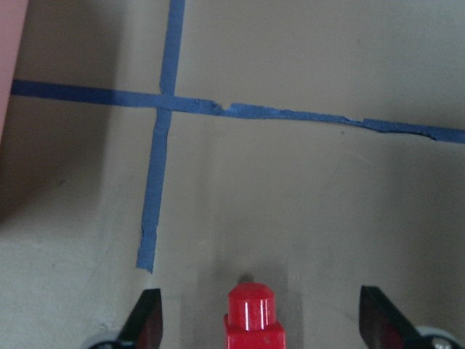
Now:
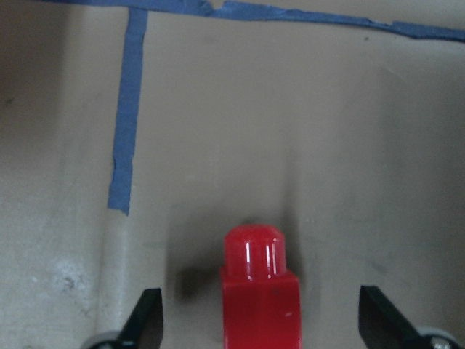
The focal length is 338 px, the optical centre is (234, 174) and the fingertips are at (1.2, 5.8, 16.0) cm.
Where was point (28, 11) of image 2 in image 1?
[77, 110]
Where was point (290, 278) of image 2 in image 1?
[279, 328]
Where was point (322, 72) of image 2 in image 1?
[307, 159]
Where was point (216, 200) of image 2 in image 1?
[221, 261]
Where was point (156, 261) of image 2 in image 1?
[173, 311]
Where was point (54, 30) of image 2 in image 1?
[97, 126]
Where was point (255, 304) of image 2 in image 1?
out of view
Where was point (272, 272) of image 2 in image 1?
[265, 323]
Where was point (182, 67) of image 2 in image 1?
[197, 156]
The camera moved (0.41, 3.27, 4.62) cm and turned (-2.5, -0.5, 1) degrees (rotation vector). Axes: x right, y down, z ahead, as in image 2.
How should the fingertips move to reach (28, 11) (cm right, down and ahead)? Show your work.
Same point in image 1: (77, 110)
Lens distortion: small
With the camera's turn undone = (77, 110) rotated by (2.5, 0.5, -1) degrees = (78, 98)
Disparity in y = 98 − 11 = 87 px
Pixels from centre = 98 − 174 = -76 px
Depth = (focal length × move down − pixels from centre × move ahead) / disparity = (338 × 3.27 − (-76) × 4.62) / 87 = (1105.26 − (-351.12)) / 87 = 1456.38 / 87 = 16.7 cm
Right of the camera = (x − centre x) × depth / focal length = (28 − 234) × 16.7 / 338 = -10.2 cm
Down from the camera = (y − centre y) × depth / focal length = (11 − 174) × 16.7 / 338 = -8.1 cm
From the fingertips = (right, down, depth) − fingertips = (-10.2, -8.1, 16.7) − (1.2, 5.8, 16.0) = (-11.4, -13.9, 0.7) cm
Between the fingers? no
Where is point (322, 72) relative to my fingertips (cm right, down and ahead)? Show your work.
Same point in image 1: (307, 159)
Lens distortion: small
With the camera's turn undone = (307, 159) rotated by (2.5, 0.5, -1) degrees = (310, 143)
Disparity in y = 143 − 72 = 71 px
Pixels from centre = 143 − 174 = -31 px
Depth = (focal length × move down − pixels from centre × move ahead) / disparity = (338 × 3.27 − (-31) × 4.62) / 71 = (1105.26 − (-143.22)) / 71 = 1248.48 / 71 = 17.6 cm
Right of the camera = (x − centre x) × depth / focal length = (322 − 234) × 17.6 / 338 = 4.6 cm
Down from the camera = (y − centre y) × depth / focal length = (72 − 174) × 17.6 / 338 = -5.3 cm
From the fingertips = (right, down, depth) − fingertips = (4.6, -5.3, 17.6) − (1.2, 5.8, 16.0) = (3.4, -11.1, 1.6) cm
Between the fingers? no
